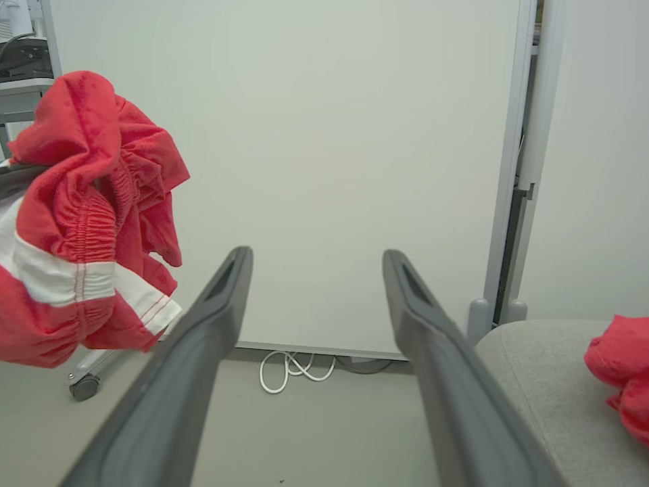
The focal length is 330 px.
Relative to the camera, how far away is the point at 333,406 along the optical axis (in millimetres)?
771

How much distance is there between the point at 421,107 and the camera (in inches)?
25.06

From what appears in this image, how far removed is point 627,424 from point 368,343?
1.973ft

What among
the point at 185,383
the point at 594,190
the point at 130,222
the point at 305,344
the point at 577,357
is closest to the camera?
the point at 185,383

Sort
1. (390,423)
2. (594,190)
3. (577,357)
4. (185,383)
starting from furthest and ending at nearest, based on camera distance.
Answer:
(390,423)
(594,190)
(577,357)
(185,383)

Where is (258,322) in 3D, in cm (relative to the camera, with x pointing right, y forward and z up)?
(-17.3, 85.8, -20.5)

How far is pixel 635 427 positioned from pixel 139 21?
96.4cm

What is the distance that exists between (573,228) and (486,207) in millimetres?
180

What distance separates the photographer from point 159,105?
712 mm

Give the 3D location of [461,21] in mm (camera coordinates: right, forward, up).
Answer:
(244, 580, 398)

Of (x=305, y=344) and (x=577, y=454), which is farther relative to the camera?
(x=305, y=344)

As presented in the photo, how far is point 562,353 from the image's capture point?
39.0cm

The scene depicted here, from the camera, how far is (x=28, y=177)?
16.4cm

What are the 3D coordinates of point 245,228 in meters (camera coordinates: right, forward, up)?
(-0.187, 0.776, 0.034)

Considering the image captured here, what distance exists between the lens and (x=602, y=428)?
287 mm

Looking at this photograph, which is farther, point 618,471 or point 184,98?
point 184,98

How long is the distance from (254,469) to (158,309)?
591 mm

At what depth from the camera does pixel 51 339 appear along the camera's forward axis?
14.7 cm

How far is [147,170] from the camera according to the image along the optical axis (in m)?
0.205

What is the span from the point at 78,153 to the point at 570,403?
1.479 ft

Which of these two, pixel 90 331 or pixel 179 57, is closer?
pixel 90 331

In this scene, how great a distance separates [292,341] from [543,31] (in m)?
0.840

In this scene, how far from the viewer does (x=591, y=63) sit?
0.566 metres
